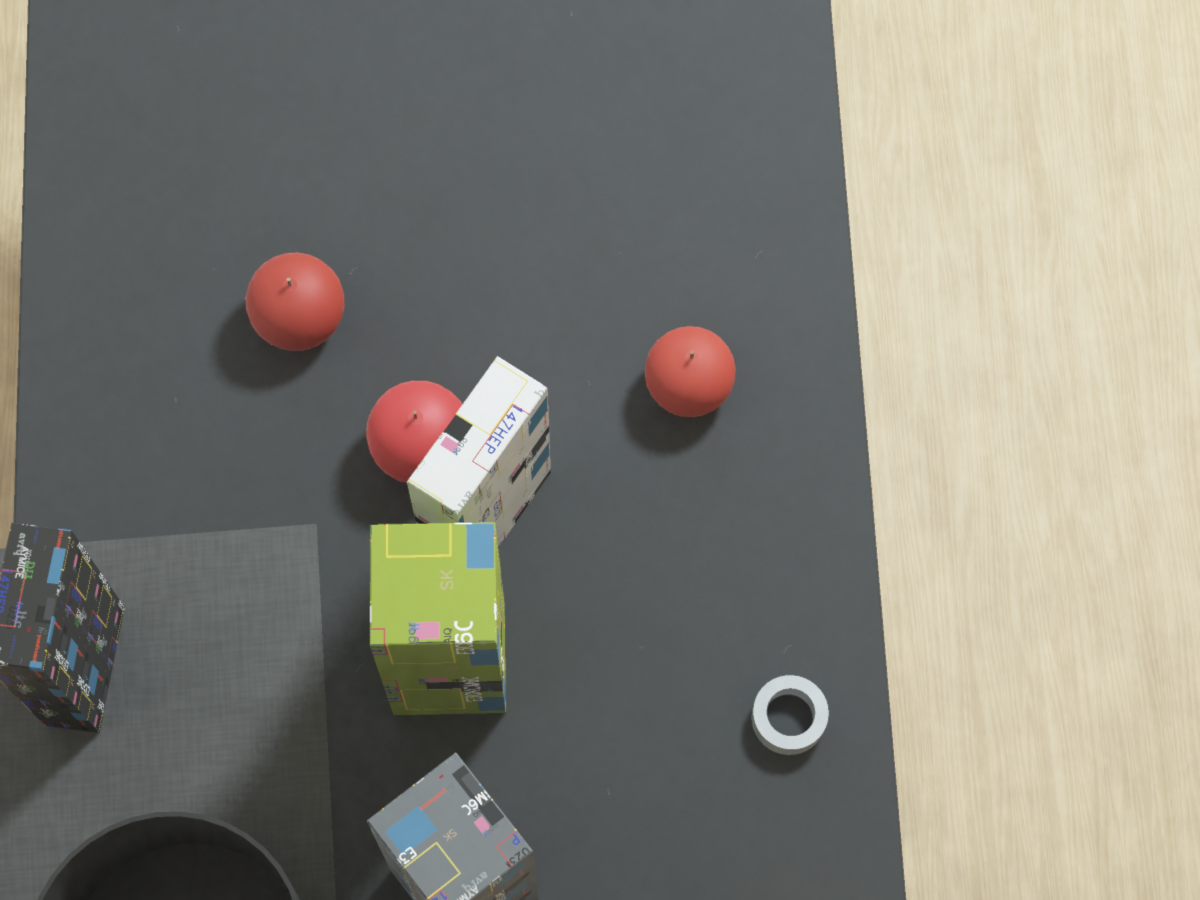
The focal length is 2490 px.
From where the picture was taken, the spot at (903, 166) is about 242 cm away.
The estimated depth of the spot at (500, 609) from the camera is 156 cm.
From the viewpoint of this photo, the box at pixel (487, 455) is 152 cm away.
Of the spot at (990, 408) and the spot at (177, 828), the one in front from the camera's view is the spot at (177, 828).
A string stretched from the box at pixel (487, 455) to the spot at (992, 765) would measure 89 cm.
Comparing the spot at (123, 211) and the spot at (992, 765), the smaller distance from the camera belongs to the spot at (123, 211).
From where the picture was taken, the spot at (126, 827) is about 153 cm away.
